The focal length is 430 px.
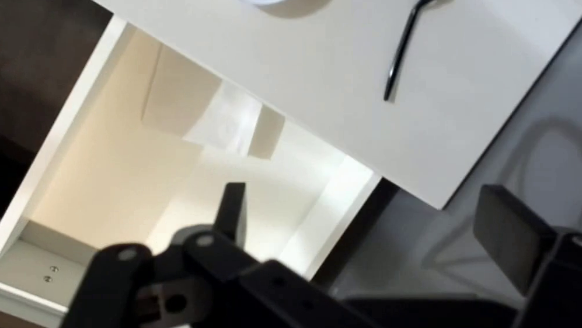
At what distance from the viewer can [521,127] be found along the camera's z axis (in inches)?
16.30

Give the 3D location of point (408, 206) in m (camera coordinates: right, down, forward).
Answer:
(0.135, 0.048, 0.499)

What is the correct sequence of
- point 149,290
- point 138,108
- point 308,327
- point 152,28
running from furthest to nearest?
1. point 138,108
2. point 152,28
3. point 149,290
4. point 308,327

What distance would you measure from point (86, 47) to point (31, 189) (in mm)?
819

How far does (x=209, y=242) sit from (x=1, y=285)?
0.423 meters

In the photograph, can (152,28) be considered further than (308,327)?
Yes

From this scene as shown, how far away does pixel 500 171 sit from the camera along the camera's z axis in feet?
1.358

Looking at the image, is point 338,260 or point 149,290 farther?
point 338,260

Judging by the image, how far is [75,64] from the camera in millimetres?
1123

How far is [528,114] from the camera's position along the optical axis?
412 mm

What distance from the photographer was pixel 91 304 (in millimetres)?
89

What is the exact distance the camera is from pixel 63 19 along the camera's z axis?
108.7 centimetres

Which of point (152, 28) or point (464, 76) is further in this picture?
point (464, 76)

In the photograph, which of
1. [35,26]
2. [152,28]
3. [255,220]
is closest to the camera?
[152,28]

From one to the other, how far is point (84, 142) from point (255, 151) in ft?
0.647

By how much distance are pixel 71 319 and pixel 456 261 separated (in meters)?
0.390

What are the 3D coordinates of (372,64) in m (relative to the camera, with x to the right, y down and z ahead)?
(0.072, -0.088, 0.376)

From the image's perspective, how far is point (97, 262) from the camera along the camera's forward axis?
0.341ft

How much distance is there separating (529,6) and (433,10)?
9.3 centimetres

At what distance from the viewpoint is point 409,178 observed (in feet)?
1.387

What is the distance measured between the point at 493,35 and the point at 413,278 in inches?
9.81

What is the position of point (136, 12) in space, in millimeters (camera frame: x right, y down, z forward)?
(-119, -116, 324)

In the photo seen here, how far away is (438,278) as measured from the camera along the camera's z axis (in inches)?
16.63
